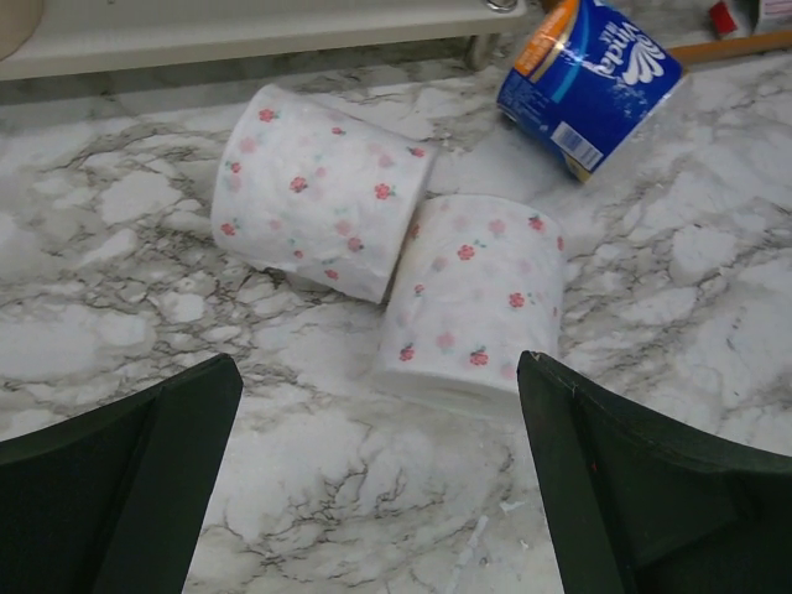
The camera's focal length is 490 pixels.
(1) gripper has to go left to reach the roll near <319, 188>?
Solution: yes
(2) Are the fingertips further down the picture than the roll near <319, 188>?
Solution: Yes.
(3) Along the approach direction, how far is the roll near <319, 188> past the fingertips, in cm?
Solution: Something like 14.7 centimeters.
